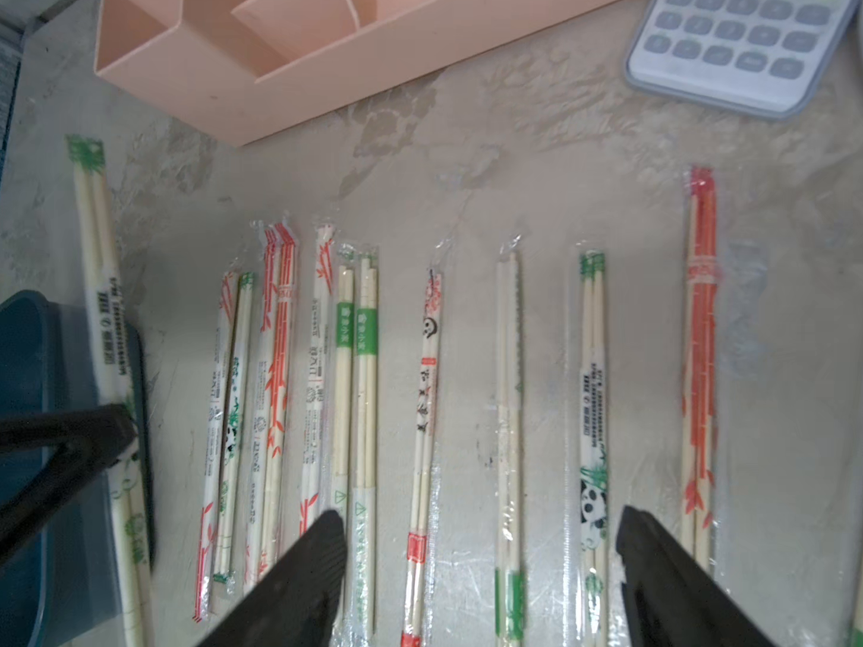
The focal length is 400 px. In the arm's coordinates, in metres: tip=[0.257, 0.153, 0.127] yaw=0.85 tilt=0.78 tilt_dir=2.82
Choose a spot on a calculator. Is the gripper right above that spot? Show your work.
Calculator: pixel (743, 25)
Going straight down, the gripper lands at: (569, 483)
Offset right in the picture ≈ 0.093 m
Offset up in the picture ≈ 0.190 m
Picture right, in the arm's axes = (cos(yaw), sin(yaw)) = (cos(0.85), sin(0.85)) = (0.660, 0.751)
Picture up, in the arm's axes = (-sin(yaw), cos(yaw)) = (-0.751, 0.660)
Move = offset right · picture right + offset up · picture up = 0.093 · (0.660, 0.751) + 0.190 · (-0.751, 0.660) = (-0.081, 0.195) m
New position = tip + move = (0.257, 0.153) + (-0.081, 0.195) = (0.176, 0.348) m
Length of the move = √((-0.081)² + 0.195²) = 0.211 m
Lined up (within 0.02 m)? 0.211 ≥ 0.02, so no
